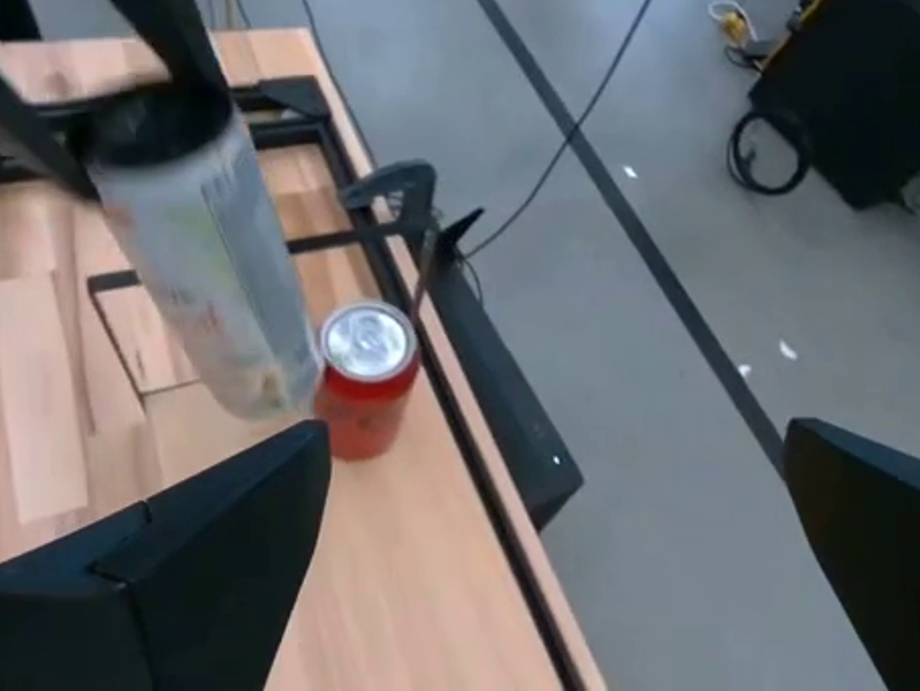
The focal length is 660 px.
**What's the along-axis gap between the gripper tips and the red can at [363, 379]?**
Close to 9.6 inches.

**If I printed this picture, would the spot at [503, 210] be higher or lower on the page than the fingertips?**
The spot at [503, 210] is higher in the picture.

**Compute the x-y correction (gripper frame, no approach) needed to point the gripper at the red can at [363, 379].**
It's 3.6 inches left and 4.1 inches down in the gripper's frame.

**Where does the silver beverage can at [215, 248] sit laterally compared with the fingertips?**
Approximately 4.4 inches left.

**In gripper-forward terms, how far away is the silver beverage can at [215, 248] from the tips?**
5.2 inches along the approach axis.

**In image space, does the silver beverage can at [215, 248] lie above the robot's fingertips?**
Yes.

